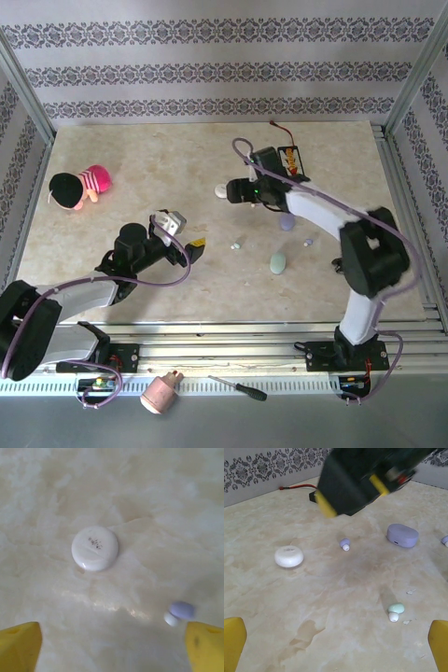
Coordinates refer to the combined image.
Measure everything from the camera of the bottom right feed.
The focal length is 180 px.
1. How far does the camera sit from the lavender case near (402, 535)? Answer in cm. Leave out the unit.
33.8
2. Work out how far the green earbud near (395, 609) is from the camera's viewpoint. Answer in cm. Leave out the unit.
23.7
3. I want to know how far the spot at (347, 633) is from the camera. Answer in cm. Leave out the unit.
22.5
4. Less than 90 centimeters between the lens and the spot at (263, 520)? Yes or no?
yes
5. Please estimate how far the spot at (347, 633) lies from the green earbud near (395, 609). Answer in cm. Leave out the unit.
6.9
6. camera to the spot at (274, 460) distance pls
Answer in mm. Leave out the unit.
524
